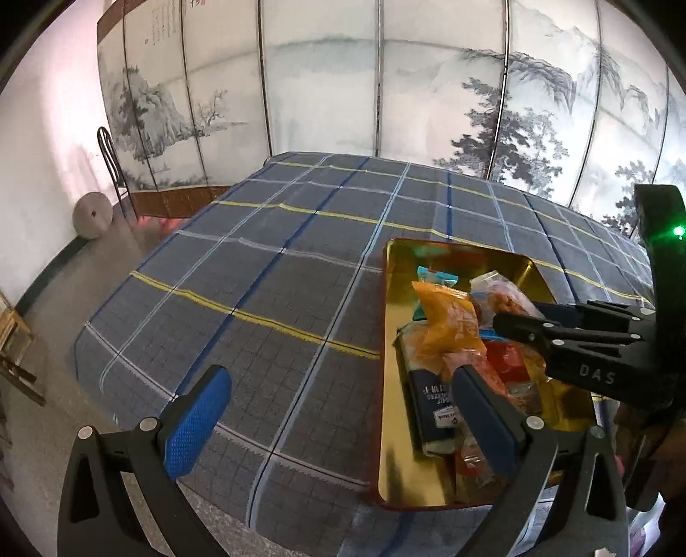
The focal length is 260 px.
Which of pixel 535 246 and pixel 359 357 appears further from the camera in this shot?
pixel 535 246

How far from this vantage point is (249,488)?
0.458 feet

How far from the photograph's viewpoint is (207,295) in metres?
0.275

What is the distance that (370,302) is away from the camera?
267 mm

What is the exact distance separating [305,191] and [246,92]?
92.7cm

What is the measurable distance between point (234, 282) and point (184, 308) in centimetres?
6.7

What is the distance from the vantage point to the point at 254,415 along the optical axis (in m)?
0.182

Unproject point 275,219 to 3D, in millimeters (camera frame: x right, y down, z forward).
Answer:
(-103, -112, 391)

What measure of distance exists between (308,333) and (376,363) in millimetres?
68

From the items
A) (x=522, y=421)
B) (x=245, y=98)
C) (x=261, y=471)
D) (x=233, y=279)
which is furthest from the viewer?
(x=245, y=98)

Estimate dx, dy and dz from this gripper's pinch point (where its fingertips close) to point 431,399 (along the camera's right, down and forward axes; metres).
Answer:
(0.065, 0.045, 0.043)

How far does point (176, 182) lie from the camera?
1.375 metres

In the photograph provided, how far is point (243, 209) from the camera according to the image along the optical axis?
1.386 feet

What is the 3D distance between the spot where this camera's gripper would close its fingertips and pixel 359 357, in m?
0.095

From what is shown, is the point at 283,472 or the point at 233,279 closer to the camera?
the point at 283,472

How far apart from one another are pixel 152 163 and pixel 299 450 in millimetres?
1941

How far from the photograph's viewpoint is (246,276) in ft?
0.973

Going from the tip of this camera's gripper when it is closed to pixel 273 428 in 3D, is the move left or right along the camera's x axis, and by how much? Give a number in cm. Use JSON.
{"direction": "left", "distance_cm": 5.2}

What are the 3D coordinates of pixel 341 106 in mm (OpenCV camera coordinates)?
(-2, -775, 914)

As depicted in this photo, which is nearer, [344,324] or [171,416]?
[171,416]

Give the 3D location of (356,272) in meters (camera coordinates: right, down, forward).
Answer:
(0.017, -0.021, 0.300)

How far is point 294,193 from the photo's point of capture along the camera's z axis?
0.458 m

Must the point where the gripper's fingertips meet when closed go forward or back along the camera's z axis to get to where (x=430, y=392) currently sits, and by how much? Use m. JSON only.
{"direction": "forward", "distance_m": 0.048}

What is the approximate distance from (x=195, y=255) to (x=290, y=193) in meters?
0.216

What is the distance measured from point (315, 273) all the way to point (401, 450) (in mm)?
207

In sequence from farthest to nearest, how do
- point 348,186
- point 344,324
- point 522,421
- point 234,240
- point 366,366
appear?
point 348,186 → point 234,240 → point 344,324 → point 366,366 → point 522,421

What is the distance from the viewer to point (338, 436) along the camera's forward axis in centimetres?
17.3
